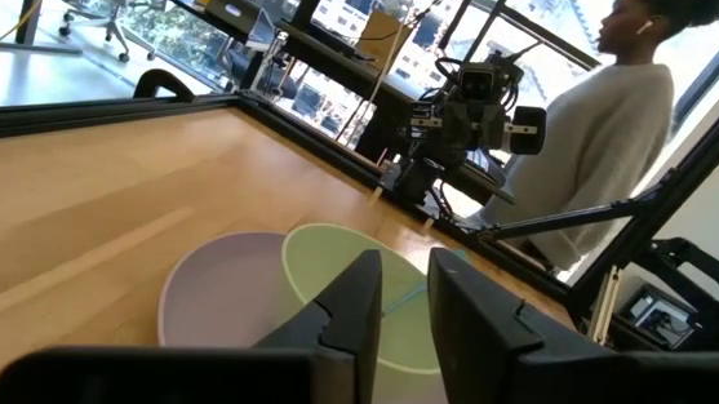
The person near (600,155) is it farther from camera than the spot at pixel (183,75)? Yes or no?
no
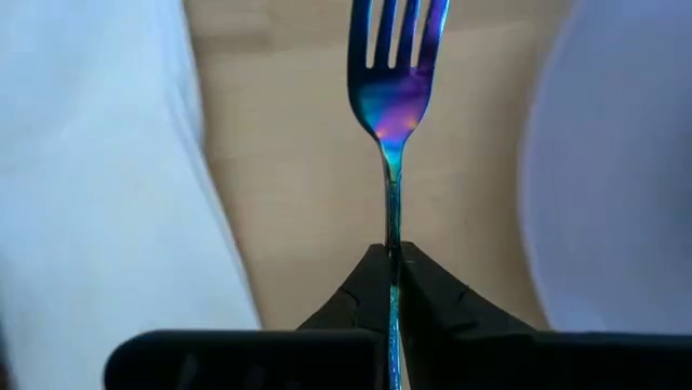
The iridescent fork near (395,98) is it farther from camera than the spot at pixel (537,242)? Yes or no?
no
